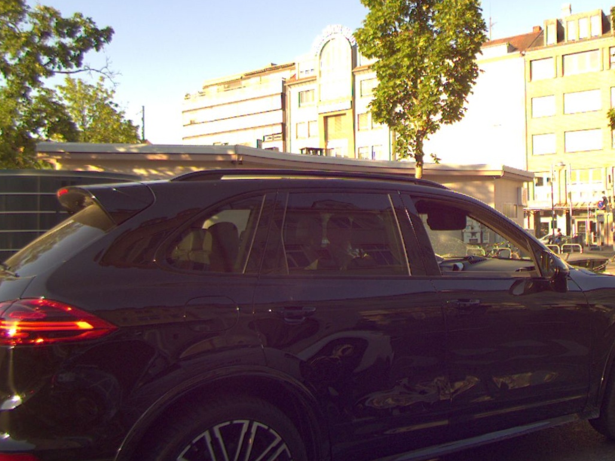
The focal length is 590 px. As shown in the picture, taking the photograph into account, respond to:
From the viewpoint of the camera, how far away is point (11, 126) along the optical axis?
77.0 feet

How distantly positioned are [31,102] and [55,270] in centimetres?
2646

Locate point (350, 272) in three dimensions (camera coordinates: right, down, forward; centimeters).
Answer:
(22, 20, 297)

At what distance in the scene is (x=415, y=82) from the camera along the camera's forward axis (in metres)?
12.2

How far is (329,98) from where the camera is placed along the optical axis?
61367 millimetres

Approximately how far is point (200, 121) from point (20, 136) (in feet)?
160

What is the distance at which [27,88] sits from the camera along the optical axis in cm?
2241

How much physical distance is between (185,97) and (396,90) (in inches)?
2628

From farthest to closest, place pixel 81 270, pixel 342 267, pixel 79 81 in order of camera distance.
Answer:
1. pixel 79 81
2. pixel 342 267
3. pixel 81 270

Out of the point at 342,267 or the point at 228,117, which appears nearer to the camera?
the point at 342,267

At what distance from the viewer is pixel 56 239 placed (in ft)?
7.97

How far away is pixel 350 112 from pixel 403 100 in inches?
1871

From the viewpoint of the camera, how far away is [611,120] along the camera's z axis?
17.3m

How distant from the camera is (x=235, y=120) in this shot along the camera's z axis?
70562 millimetres

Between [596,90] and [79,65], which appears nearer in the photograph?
[79,65]

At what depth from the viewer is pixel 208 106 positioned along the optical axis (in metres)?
73.5

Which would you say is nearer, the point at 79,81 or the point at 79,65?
the point at 79,65

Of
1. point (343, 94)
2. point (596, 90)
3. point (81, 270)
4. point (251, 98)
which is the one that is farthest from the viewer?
point (251, 98)

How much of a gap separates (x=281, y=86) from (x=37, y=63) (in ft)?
150

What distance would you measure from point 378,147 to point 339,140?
421cm

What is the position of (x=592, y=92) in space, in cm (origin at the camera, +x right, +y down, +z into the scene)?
(2350, -1092, 4604)

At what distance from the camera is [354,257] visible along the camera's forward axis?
2.90m

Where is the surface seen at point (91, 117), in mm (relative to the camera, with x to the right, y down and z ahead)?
(-11460, -5842, 32829)
